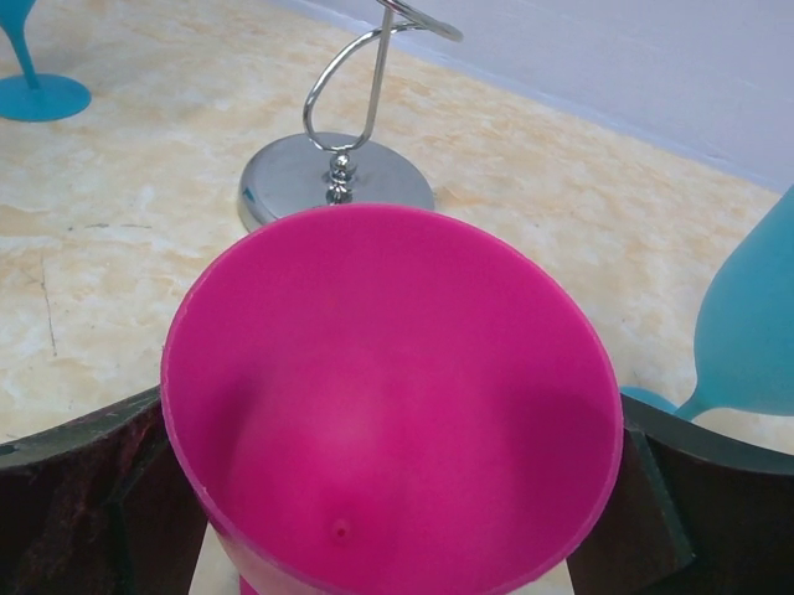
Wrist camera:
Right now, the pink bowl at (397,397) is thirteen millimetres from the gripper tips.
